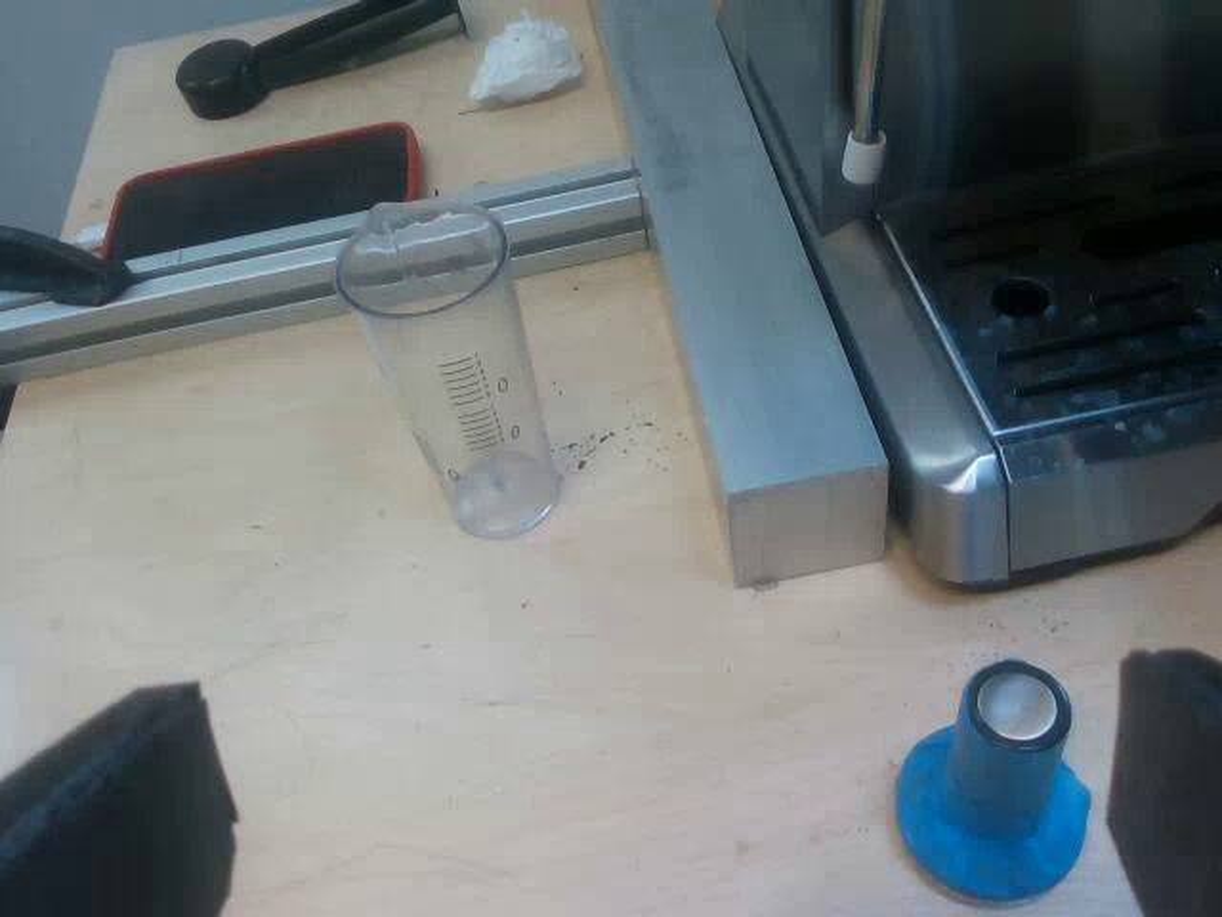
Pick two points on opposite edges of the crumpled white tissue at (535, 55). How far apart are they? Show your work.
Actual span: about 5.2 cm
Edge pixels: (474, 78), (571, 42)
Span in the image = sqrt((571 - 474)^2 + (78 - 42)^2) = 103 px
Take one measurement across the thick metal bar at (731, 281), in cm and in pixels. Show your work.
Actual span: about 4.9 cm
Edge pixels: (671, 297), (807, 263)
Span in the image = sqrt((807 - 671)^2 + (297 - 263)^2) = 140 px
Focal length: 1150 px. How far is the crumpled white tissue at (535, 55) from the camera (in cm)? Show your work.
Distance = focal length * actual span / span in the image = 1150 * 5.2 / 103 = 58.1 cm
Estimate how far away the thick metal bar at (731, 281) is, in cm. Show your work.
Distance = focal length * actual span / span in the image = 1150 * 4.9 / 140 = 40.2 cm
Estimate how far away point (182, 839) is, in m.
0.11
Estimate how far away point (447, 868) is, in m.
0.34
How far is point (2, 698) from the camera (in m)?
0.40
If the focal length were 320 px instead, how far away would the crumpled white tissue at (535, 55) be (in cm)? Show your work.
Distance = focal length * actual span / span in the image = 320 * 5.2 / 103 = 16.2 cm
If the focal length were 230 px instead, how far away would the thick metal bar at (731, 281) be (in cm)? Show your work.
Distance = focal length * actual span / span in the image = 230 * 4.9 / 140 = 8.1 cm
